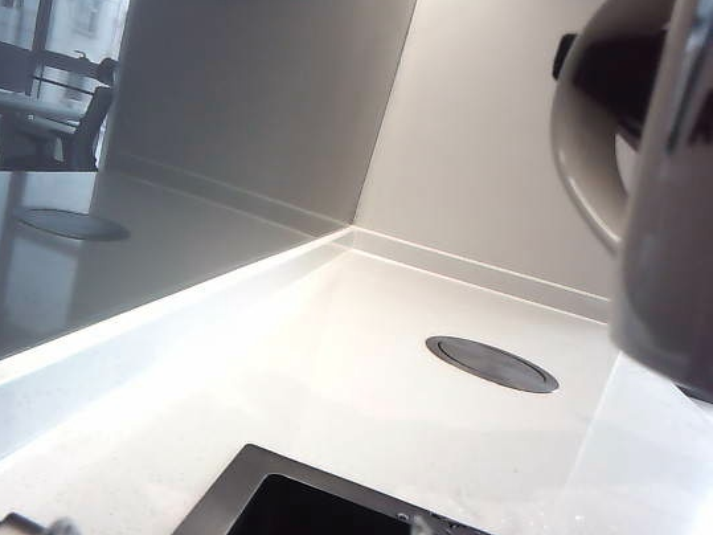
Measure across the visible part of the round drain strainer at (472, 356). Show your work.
Physical size ~ 16.4 cm
Opposite edges: (428, 340), (555, 387)
Size in the image = sqrt((555 - 428)**2 + (387 - 340)**2) = 135 px
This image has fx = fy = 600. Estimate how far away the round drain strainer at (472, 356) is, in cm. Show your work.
Depth = focal length * physical size / size in the image = 600 * 16.4 / 135 = 72.9 cm
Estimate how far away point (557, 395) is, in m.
0.72
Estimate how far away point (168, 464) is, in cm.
37.6
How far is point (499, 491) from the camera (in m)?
0.45
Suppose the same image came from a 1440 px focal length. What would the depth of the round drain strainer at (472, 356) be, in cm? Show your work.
Depth = focal length * physical size / size in the image = 1440 * 16.4 / 135 = 174.9 cm
